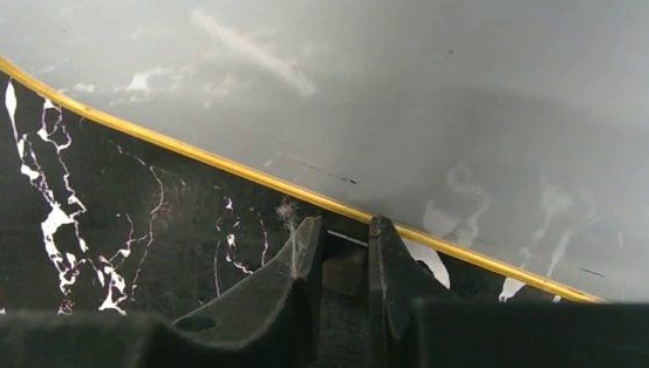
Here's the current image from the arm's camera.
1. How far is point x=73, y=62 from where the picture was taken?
19.4 cm
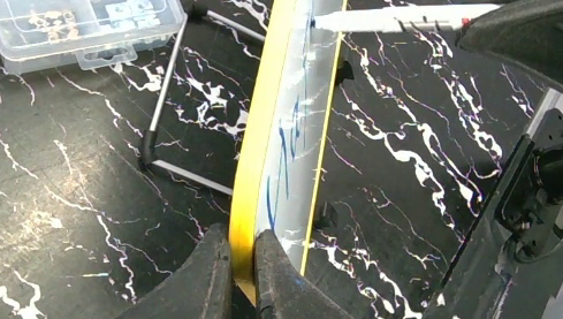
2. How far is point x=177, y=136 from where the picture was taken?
39.1 cm
